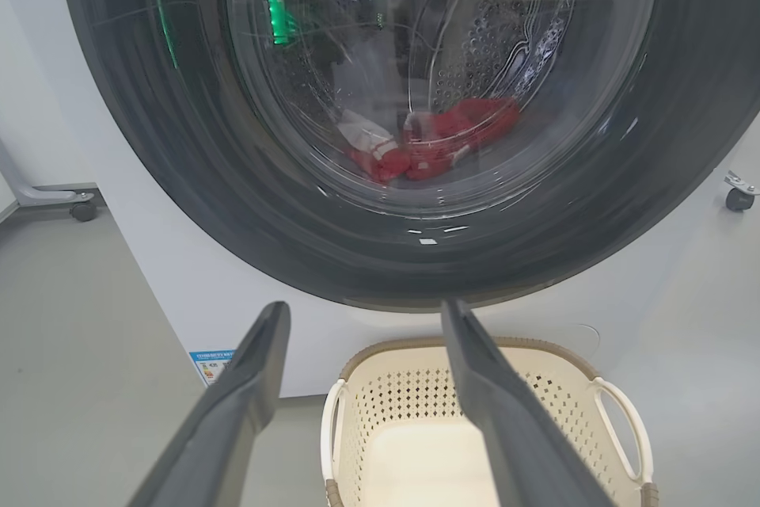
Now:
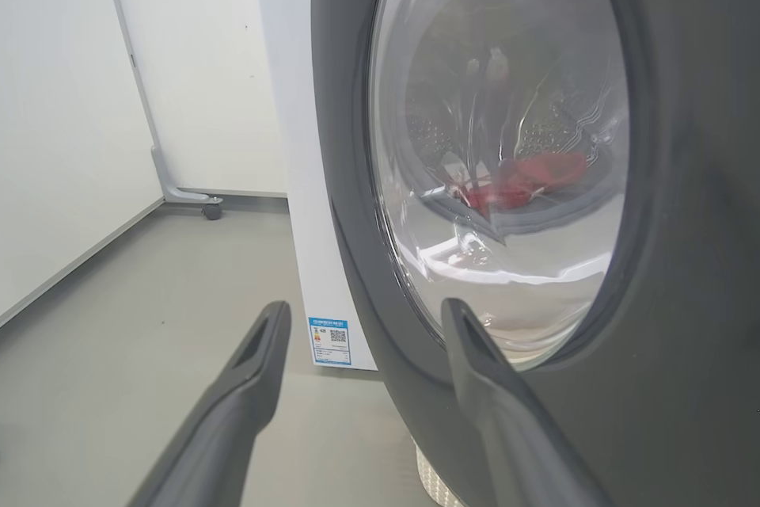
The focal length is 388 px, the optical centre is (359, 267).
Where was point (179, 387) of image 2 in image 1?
[37, 469]
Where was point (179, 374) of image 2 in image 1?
[36, 449]
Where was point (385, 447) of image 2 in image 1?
[321, 492]
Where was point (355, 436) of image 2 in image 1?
[281, 487]
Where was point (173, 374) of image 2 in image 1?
[29, 450]
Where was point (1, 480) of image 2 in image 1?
out of view
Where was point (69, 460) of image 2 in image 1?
out of view
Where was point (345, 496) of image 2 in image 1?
out of view
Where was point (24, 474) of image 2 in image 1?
out of view
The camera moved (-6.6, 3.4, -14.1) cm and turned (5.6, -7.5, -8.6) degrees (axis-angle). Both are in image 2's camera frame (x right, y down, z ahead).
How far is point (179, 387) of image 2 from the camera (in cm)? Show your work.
In image 1: (37, 469)
Lens distortion: too large to triangulate
Estimated depth ≈ 58.2 cm
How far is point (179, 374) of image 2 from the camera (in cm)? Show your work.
In image 1: (36, 449)
Lens distortion: too large to triangulate
Estimated depth ≈ 60.0 cm
